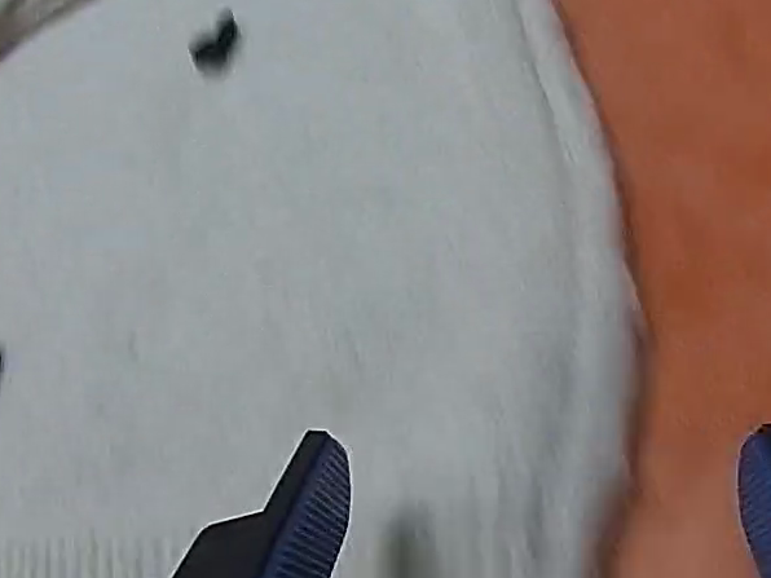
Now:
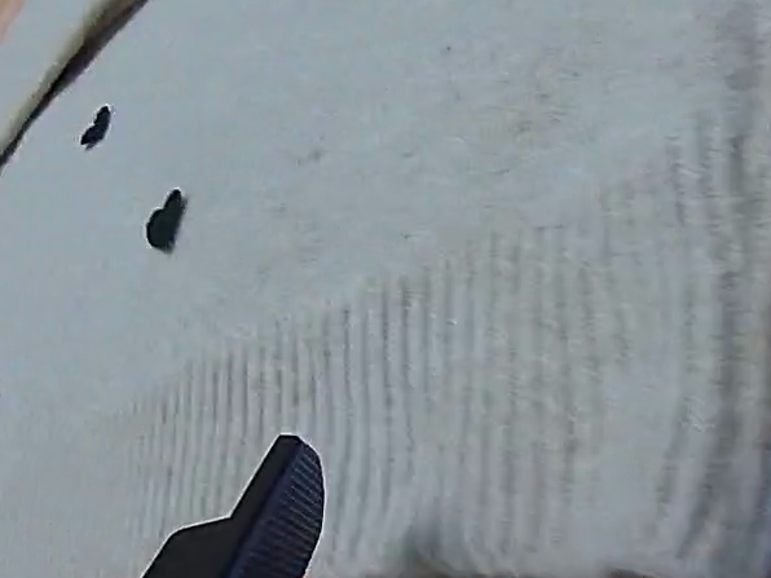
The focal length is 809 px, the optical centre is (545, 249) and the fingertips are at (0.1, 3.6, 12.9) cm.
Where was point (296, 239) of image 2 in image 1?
[113, 448]
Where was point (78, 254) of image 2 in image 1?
out of view
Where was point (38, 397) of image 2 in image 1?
out of view
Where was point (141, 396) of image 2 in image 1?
out of view
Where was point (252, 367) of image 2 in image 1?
[71, 571]
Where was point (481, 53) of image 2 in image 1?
[303, 282]
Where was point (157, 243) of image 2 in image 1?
out of view
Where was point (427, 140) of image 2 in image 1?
[243, 375]
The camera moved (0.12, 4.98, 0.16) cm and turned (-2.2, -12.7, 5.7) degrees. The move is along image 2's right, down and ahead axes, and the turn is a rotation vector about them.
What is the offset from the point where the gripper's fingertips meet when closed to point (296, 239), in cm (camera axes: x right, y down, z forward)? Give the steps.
In image 1: (113, 448)
Lens distortion: too large to triangulate
Depth by eye ≈ 19.1 cm
Right of the camera ≈ -6.1 cm
Down from the camera ≈ -0.2 cm
From the fingertips = (right, down, depth) - fingertips = (-6.1, -0.2, 19.1) - (0.1, 3.6, 12.9) = (-6.2, -3.8, 6.2) cm
Is that point where the fingertips would close? no
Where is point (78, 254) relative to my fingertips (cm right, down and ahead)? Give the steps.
In image 1: out of view, so can't triangulate
Depth by eye ≈ 27.0 cm
Right of the camera ≈ -17.7 cm
Down from the camera ≈ 0.2 cm
From the fingertips = (right, down, depth) - fingertips = (-17.7, 0.2, 27.0) - (0.1, 3.6, 12.9) = (-17.8, -3.4, 14.1) cm
Is that point where the fingertips would close? no
